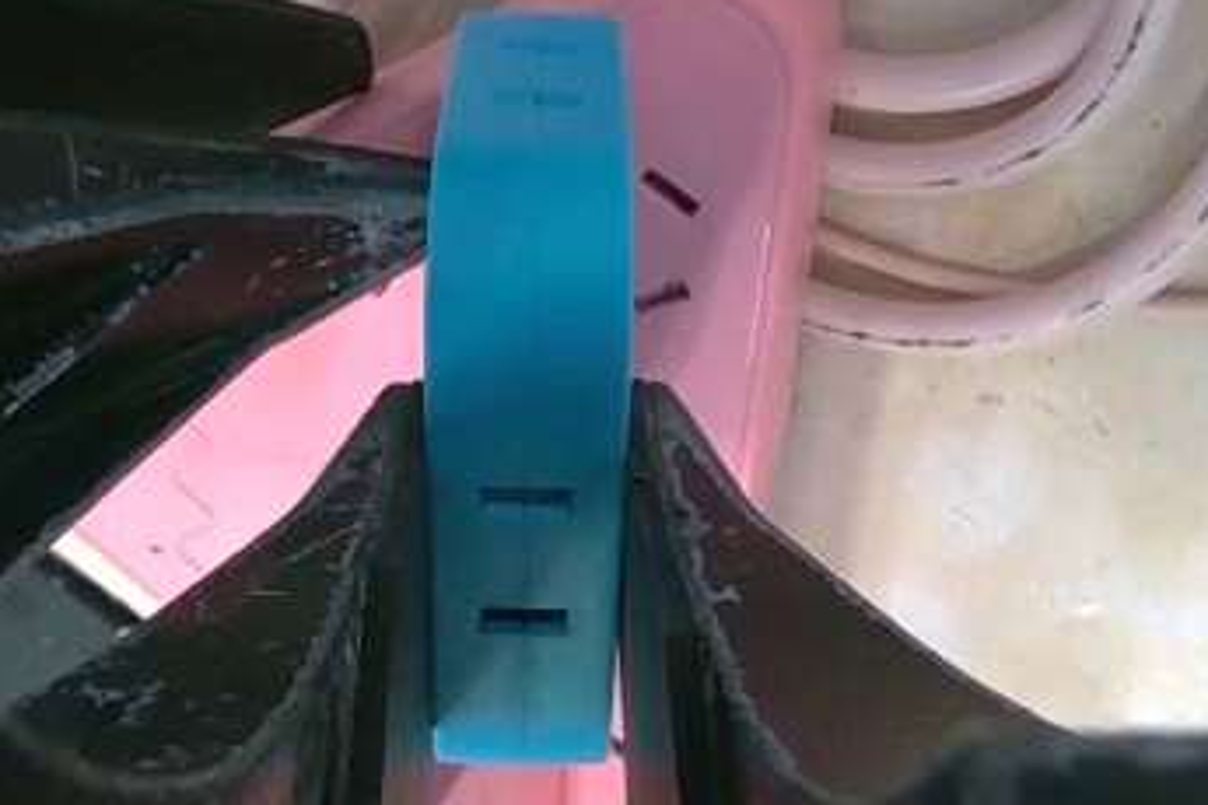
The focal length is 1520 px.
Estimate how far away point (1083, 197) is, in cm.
19.1
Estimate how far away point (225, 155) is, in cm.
15.0
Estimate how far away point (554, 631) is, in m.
0.128
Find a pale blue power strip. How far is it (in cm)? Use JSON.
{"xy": [530, 155], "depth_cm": 12.2}
